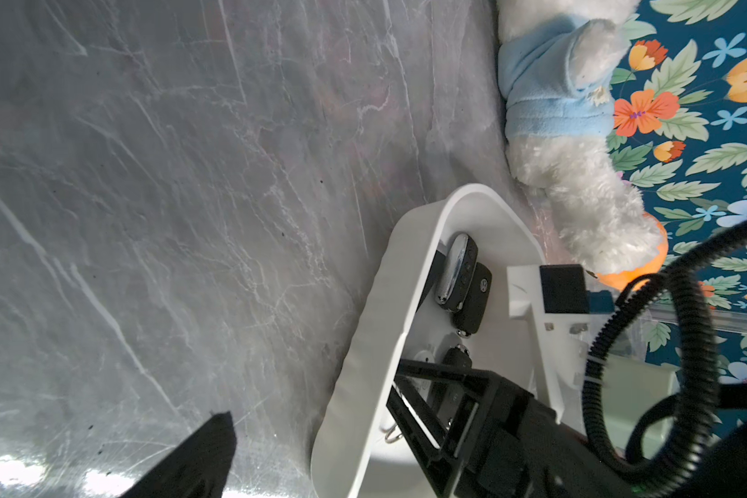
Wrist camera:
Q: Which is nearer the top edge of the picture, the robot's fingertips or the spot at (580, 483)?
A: the robot's fingertips
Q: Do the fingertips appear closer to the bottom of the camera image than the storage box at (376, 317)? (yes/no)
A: yes
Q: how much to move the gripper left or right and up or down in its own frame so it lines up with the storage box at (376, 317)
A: left: 0.7 cm, then down: 3.9 cm
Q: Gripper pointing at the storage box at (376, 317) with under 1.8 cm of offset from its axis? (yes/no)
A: no
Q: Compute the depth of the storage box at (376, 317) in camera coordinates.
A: around 20.6 cm
